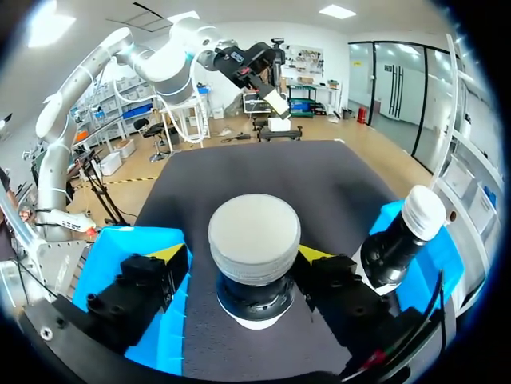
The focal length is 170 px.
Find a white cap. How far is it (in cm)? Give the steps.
Pixel: (254, 228)
Edges: (209, 240), (299, 240)
Apparent span = 299 − 209 = 90 px
Actual span ≈ 3.9 cm
Distance from the camera = focal length × actual span ÷ apparent span = 170 × 3.9 ÷ 90 = 7.4 cm
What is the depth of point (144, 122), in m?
2.106
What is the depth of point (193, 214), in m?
0.344
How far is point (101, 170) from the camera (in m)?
1.976
